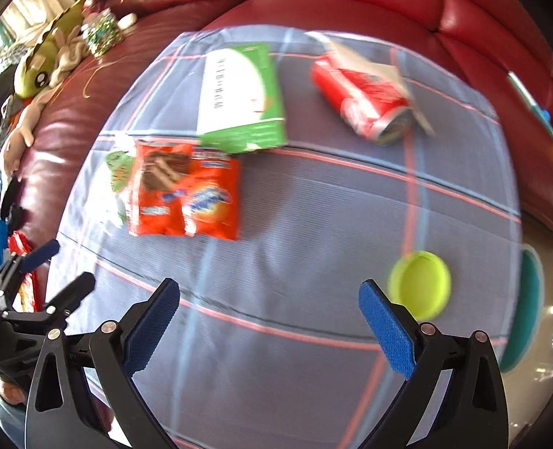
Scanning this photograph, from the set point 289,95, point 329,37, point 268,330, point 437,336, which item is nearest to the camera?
point 437,336

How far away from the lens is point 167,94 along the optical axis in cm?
23.3

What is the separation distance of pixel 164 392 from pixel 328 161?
0.879ft

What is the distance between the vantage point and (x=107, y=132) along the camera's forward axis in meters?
0.227

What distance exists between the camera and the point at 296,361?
152 mm

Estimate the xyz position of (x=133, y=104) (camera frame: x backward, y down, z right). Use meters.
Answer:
(-0.236, -0.173, -0.203)

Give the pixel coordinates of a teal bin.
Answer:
[527, 308]

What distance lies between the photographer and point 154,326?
0.076m

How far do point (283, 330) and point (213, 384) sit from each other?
0.265 ft

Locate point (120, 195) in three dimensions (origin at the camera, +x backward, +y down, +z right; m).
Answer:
(-0.172, -0.027, -0.148)

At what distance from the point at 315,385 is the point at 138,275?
18.5cm

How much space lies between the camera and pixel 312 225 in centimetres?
17.7

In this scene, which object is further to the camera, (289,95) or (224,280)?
(289,95)

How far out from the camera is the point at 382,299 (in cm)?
8.9

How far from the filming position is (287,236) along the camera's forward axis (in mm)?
177

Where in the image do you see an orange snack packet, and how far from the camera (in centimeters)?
(187, 195), 16.7 centimeters

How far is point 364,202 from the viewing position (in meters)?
0.178

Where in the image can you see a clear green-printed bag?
[118,174]

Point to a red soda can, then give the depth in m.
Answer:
(364, 98), 0.151 m

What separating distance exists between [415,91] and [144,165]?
32.3cm

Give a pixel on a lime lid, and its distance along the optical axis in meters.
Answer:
[419, 289], 0.154 meters

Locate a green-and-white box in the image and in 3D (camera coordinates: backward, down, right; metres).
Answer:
(241, 98), at (-0.177, -0.114, -0.031)

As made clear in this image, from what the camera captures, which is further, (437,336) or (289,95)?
(289,95)
